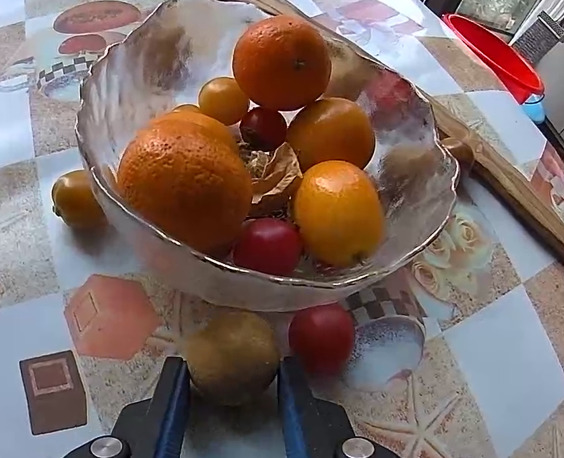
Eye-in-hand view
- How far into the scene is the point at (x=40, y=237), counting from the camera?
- From the lens, the point at (x=40, y=237) is about 13.5 centimetres away.
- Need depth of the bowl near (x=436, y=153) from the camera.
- The depth of the bowl near (x=436, y=153) is 14.7 centimetres.
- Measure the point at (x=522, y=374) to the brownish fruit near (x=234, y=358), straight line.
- A string stretched from the point at (x=522, y=374) to the brownish fruit near (x=234, y=358) would measure 14.1 centimetres.
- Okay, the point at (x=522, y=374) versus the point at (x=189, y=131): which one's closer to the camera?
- Out of the point at (x=522, y=374) and the point at (x=189, y=131), closest to the camera is the point at (x=189, y=131).
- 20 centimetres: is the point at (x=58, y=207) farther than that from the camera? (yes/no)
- no
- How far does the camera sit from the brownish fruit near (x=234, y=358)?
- From the viewpoint of this photo, the brownish fruit near (x=234, y=358) is 10.8 centimetres away.
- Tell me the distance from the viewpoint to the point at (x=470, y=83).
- The point at (x=470, y=83) has a depth from the camera of 27.4 centimetres.
